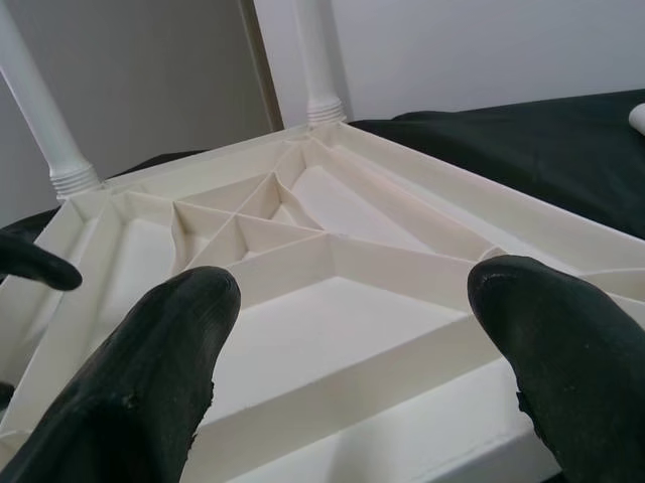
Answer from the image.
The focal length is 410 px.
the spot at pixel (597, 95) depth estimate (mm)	368
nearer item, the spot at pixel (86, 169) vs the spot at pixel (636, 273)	spot at pixel (636, 273)
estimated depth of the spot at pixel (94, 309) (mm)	275
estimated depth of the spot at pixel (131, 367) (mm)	60
